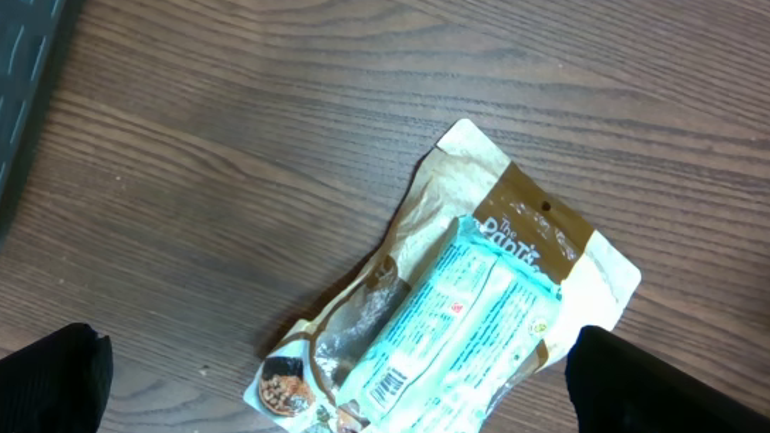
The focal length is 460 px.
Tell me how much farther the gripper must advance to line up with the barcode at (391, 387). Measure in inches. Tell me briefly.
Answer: The barcode at (391, 387) is 4.3 in ahead.
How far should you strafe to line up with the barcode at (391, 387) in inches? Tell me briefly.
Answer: 1.5 in to the right, approximately.
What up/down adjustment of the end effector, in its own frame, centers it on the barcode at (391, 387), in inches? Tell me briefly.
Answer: Move the gripper 5.5 in down.
